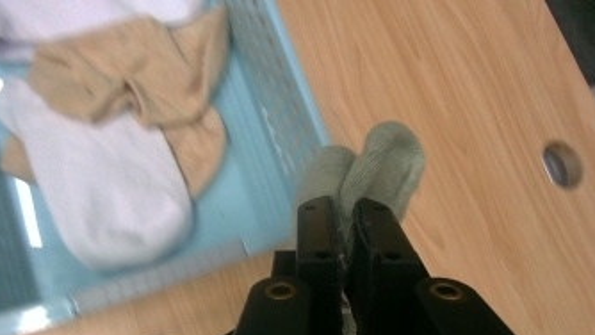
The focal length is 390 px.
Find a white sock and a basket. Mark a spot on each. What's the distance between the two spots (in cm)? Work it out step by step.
White sock: pixel (109, 179), depth ≈ 23.8 cm
Basket: pixel (9, 285), depth ≈ 23.0 cm
Difference across the image ≈ 8.6 cm
Depth difference = 23.8 - 23.0 = 0.8 cm
Straight-line distance = √(difference across the image² + depth difference²) = √(8.6² + 0.8²) = 8.6 cm
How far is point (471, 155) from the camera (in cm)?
35.0
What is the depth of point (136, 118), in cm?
25.7
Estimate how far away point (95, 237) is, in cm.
23.0
